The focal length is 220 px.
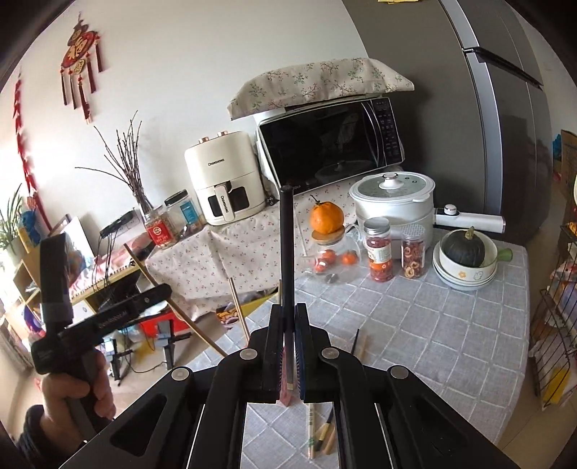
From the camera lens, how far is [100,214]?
0.814 meters

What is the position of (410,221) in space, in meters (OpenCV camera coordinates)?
(0.278, -0.075, 0.456)

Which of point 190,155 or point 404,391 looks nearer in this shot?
point 404,391

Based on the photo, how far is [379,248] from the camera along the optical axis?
45.2 cm

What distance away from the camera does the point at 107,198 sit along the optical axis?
2.604 ft

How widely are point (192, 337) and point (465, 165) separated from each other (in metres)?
1.299

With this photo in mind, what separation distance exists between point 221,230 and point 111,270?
0.561 meters

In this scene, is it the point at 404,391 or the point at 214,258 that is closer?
the point at 404,391

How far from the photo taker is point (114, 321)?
12.7 centimetres

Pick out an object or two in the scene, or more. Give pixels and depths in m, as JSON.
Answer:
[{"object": "slick black chopstick", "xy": [287, 245], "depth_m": 0.105}, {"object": "table", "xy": [415, 325], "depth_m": 0.371}]

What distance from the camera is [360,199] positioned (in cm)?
50.3

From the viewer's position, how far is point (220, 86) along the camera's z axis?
717 mm

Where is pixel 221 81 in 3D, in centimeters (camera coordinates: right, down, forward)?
(-29.1, -74.0, 70.6)

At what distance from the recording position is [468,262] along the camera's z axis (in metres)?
0.341

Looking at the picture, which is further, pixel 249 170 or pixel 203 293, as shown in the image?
pixel 203 293

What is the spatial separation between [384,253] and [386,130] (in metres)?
0.443

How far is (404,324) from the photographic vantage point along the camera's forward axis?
38.3 cm

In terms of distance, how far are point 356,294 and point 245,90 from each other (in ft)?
1.940
